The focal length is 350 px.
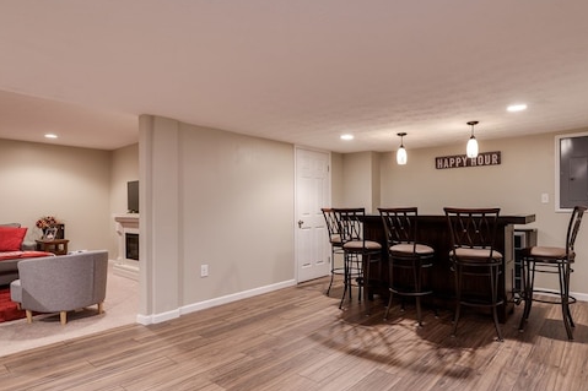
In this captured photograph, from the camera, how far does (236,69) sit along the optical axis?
2525mm

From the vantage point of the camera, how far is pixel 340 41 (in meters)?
2.04

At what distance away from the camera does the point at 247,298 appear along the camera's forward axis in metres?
4.64

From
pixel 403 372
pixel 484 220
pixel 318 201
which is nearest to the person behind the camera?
pixel 403 372

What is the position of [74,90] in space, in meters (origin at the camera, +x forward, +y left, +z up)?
(3.05, 1.76, 0.85)

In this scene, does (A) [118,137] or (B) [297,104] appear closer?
(B) [297,104]

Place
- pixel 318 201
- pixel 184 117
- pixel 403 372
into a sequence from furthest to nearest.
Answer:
pixel 318 201 > pixel 184 117 > pixel 403 372

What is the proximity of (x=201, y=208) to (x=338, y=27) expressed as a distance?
9.61 ft

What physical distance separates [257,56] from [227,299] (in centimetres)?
313

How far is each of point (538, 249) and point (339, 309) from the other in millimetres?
2165

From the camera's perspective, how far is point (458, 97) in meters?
2.99

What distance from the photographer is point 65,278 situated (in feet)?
12.4

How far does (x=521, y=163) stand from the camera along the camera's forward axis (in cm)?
448

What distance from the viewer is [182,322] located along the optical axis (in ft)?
12.2

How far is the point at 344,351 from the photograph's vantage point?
2809mm

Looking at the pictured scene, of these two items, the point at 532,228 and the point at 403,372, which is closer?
the point at 403,372

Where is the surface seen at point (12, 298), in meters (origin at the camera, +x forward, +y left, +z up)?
(3.89, 2.88, -1.08)

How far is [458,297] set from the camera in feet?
9.93

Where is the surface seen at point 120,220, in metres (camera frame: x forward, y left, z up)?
(6.63, 3.08, -0.46)

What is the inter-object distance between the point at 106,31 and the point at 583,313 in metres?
4.96

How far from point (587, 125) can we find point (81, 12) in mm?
4943

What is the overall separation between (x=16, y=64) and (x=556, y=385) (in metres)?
4.16

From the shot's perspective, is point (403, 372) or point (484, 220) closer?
point (403, 372)
